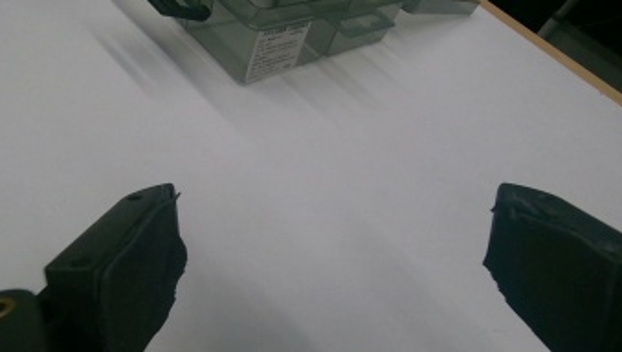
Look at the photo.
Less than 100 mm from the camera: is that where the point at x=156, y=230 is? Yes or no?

yes

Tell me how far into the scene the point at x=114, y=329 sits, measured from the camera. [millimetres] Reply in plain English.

62 mm from the camera.

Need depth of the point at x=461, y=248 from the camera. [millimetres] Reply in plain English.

It's about 178 mm away.

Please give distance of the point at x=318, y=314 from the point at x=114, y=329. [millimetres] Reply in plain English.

It comes to 83 mm.

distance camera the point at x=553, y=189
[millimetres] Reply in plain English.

232 mm, roughly.

